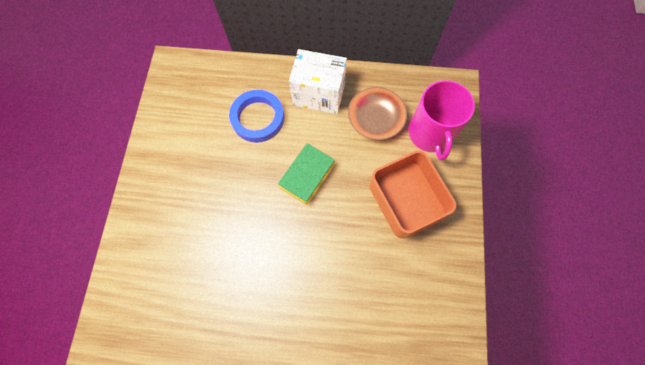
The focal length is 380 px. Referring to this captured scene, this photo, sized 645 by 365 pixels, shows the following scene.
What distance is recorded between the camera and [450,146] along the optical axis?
65.7cm

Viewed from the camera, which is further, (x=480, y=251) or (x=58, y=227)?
(x=58, y=227)

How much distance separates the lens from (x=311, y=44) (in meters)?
1.337

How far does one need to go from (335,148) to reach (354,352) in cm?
37.6

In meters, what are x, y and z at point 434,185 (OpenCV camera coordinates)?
(0.210, 0.005, 0.705)

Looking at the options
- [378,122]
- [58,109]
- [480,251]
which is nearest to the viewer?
[480,251]

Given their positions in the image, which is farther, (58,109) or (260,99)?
(58,109)

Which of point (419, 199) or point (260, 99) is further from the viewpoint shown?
point (260, 99)

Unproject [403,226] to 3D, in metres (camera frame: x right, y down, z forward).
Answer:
(0.151, 0.082, 0.704)

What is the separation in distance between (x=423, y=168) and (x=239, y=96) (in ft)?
1.296

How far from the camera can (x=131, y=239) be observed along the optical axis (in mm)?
708

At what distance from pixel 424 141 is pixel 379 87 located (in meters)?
0.145

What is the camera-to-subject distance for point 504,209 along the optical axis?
1.476m

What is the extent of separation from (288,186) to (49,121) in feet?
4.836

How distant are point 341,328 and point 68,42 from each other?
6.143 ft

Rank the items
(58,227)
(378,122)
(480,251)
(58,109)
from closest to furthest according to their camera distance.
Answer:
(480,251)
(378,122)
(58,227)
(58,109)

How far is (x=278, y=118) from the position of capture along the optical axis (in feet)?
2.475

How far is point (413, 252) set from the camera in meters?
0.692

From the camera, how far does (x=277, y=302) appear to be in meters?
0.669

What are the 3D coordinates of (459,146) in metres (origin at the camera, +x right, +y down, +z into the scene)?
(0.273, -0.072, 0.755)

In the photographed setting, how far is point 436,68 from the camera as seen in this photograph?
81.1 cm

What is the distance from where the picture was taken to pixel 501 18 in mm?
1755

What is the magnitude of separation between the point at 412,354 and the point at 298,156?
1.325 feet
